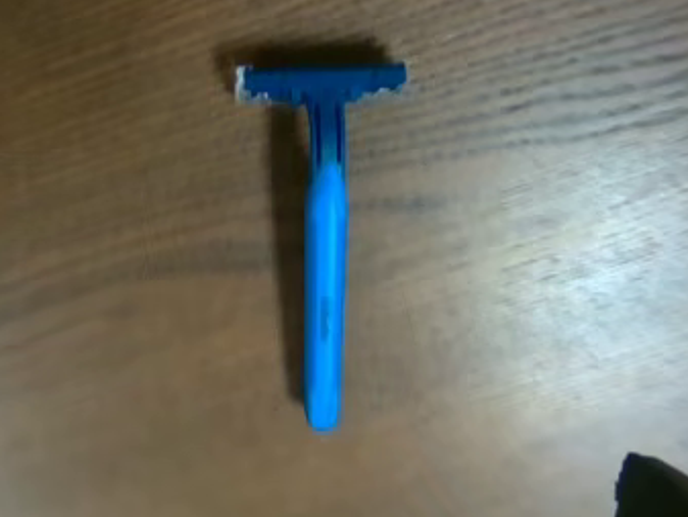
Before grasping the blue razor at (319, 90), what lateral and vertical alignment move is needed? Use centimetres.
1.3 centimeters to the right / 3.9 centimeters up.
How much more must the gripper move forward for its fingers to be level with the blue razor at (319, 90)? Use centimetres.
9.7 centimeters.
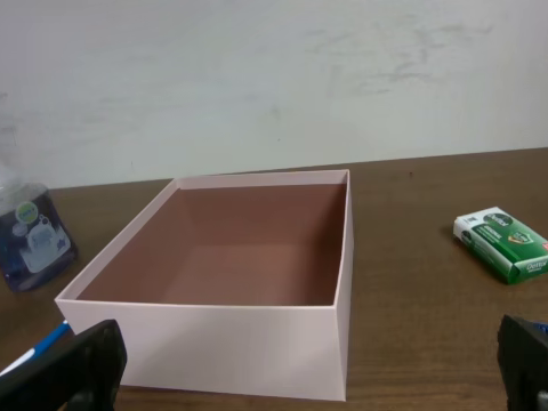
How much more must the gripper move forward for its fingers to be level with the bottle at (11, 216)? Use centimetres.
27.7 centimeters.
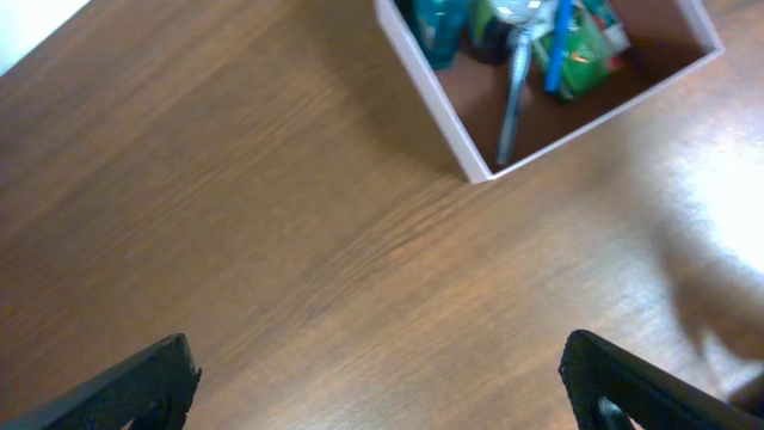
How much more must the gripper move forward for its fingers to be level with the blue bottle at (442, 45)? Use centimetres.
28.9 centimeters.
